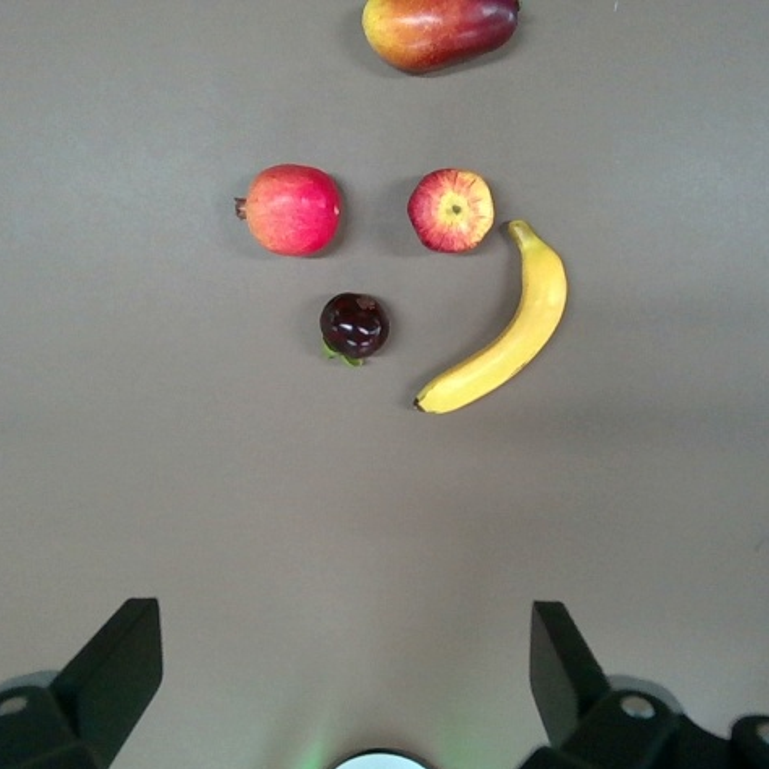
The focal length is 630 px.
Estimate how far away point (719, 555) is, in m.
0.644
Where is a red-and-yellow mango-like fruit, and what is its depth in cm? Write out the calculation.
Location: (421, 36)
Endpoints: (365, 36), (510, 36)
Size in the image = 510 - 365 = 145 px
Real size ≈ 11.6 cm
Distance from the camera = focal length × real size / size in the image = 630 × 11.6 / 145 = 50.4 cm
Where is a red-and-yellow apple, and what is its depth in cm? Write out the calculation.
Location: (450, 203)
Endpoints: (408, 210), (494, 210)
Size in the image = 494 - 408 = 86 px
Real size ≈ 6.9 cm
Distance from the camera = focal length × real size / size in the image = 630 × 6.9 / 86 = 50.5 cm
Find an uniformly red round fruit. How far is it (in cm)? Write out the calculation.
Location: (291, 203)
Endpoints: (259, 173), (328, 242)
Size in the image = √((328 - 259)² + (242 - 173)²) = 98 px
Real size ≈ 7.7 cm
Distance from the camera = focal length × real size / size in the image = 630 × 7.7 / 98 = 49.5 cm
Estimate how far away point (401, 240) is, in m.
0.575
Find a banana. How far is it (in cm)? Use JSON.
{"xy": [503, 357], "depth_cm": 56.0}
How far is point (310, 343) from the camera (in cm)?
60.0
